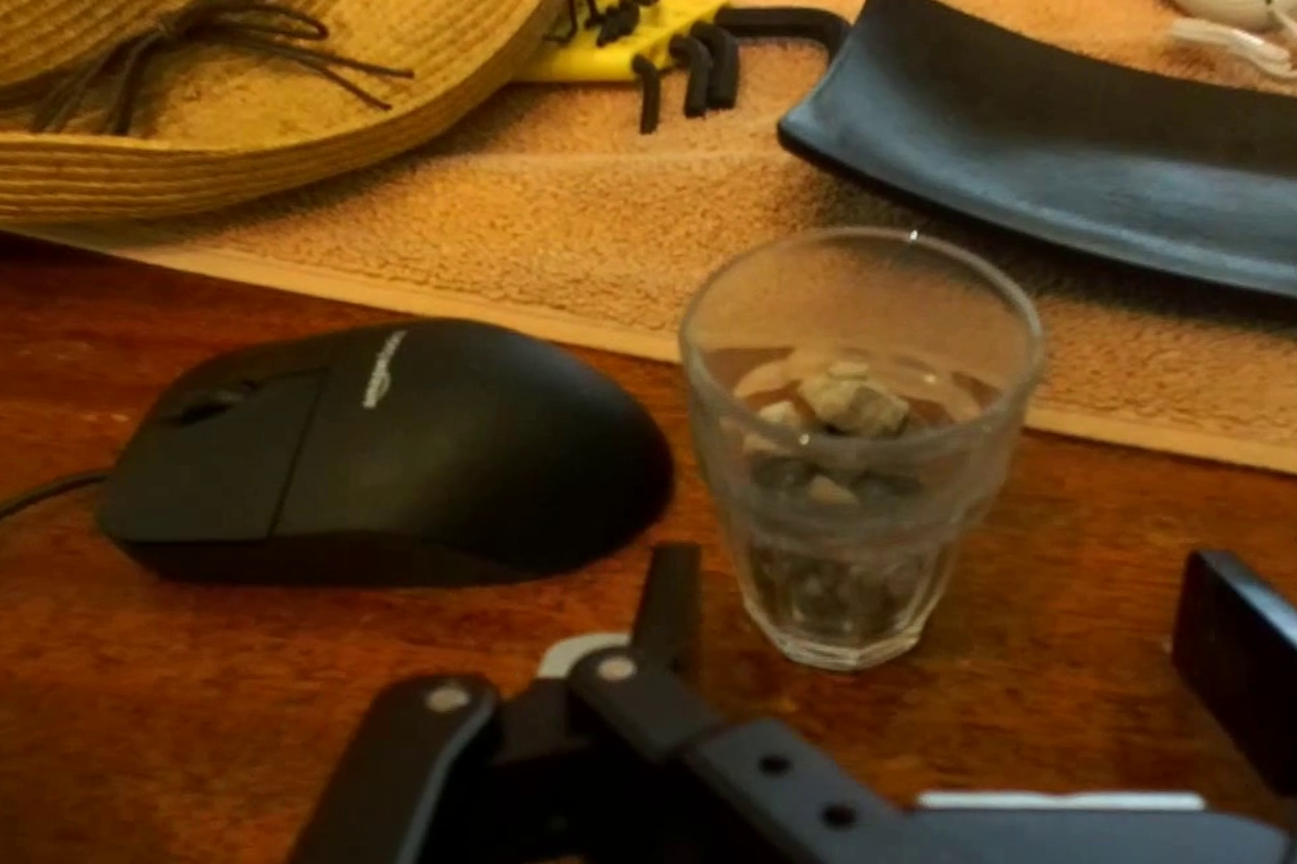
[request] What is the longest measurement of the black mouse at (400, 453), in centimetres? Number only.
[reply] 10.4
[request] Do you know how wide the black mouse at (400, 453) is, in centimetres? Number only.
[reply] 5.0
